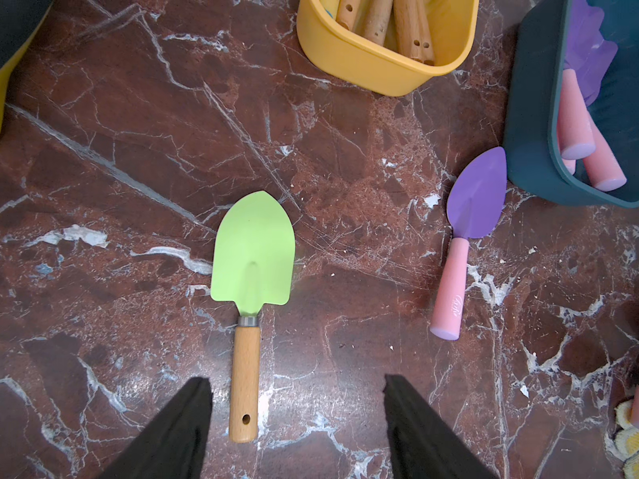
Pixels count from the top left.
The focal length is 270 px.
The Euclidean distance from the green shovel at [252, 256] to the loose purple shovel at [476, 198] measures 264 millimetres.
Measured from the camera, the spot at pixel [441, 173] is 321 millimetres away.
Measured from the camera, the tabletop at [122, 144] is 212 millimetres away.
